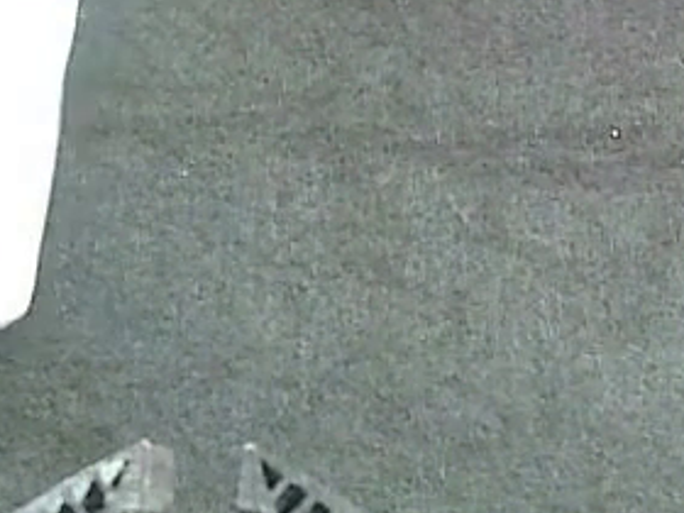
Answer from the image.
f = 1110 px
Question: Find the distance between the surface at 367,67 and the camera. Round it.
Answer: Roughly 8 inches

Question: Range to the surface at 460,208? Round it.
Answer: Roughly 8 inches

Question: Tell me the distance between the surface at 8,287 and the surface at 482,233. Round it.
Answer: Roughly 3 inches

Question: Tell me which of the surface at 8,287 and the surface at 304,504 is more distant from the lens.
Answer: The surface at 8,287

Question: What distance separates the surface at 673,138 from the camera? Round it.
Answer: Roughly 8 inches

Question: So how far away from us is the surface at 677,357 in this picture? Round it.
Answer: Roughly 8 inches

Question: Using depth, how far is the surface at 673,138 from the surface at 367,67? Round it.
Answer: Roughly 2 inches

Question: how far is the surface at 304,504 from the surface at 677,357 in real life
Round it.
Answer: Roughly 4 inches

